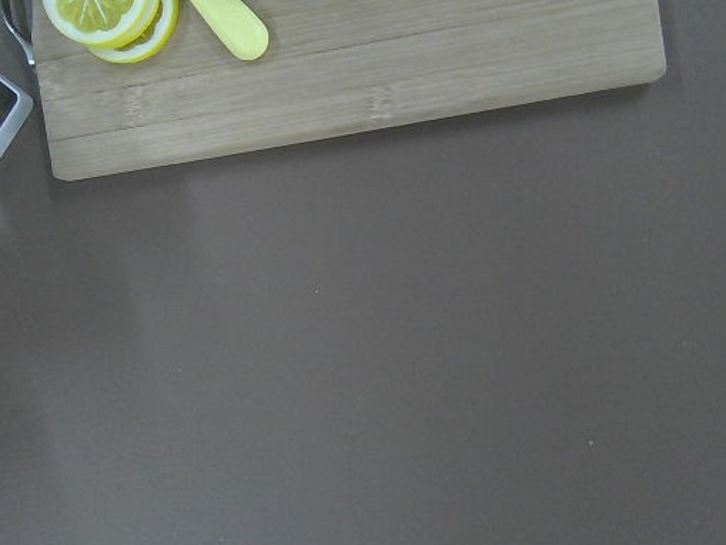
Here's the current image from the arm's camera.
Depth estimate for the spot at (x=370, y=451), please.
36.8 cm
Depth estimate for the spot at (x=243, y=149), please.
35.7 cm
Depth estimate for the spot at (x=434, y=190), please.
36.3 cm
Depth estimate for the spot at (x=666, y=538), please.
36.0 cm
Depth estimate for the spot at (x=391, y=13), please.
34.6 cm
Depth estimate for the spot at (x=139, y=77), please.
35.4 cm
